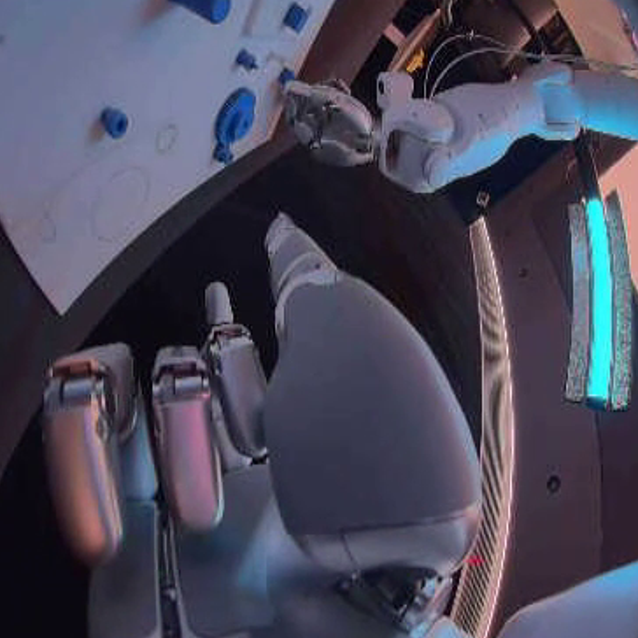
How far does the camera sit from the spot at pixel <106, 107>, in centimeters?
8.4
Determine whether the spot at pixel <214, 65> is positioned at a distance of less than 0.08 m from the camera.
Nope.
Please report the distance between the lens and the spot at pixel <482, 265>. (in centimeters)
186.2
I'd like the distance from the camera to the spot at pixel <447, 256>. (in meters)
1.606
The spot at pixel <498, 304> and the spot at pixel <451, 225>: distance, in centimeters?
68.3
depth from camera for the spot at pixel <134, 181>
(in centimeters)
15.2
